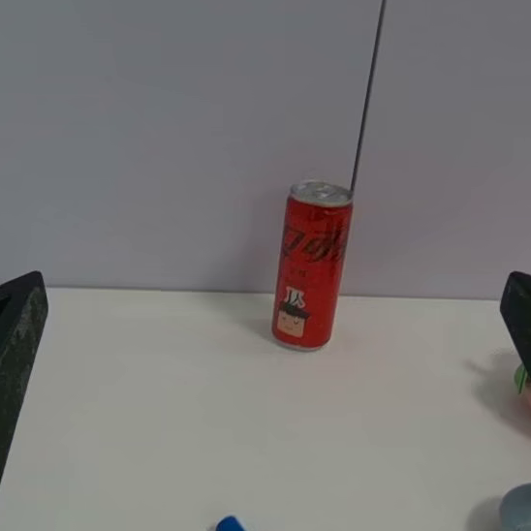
Prompt: How wide is the can where the fingers would close on it?
A: 1.8 cm B: 3.1 cm C: 5.4 cm
Response: C: 5.4 cm

Prompt: What's the real length of the can, longest dimension?
A: 15.1 cm B: 10.1 cm
Response: A: 15.1 cm

Prompt: What depth does the camera see the can at?
A: 35.0 cm B: 16.4 cm C: 24.0 cm D: 51.2 cm
Response: D: 51.2 cm

